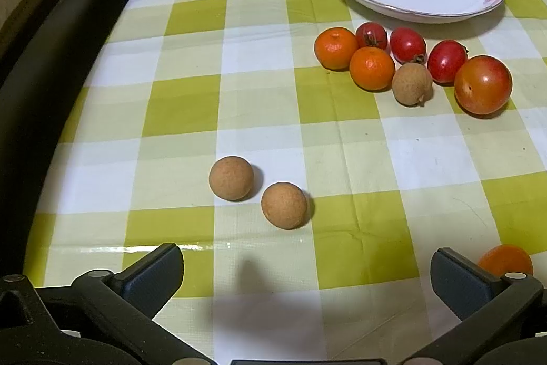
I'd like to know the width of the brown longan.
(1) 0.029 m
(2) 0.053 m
1
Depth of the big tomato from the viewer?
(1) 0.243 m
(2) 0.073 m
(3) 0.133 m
1
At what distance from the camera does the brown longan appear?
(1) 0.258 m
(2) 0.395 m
1
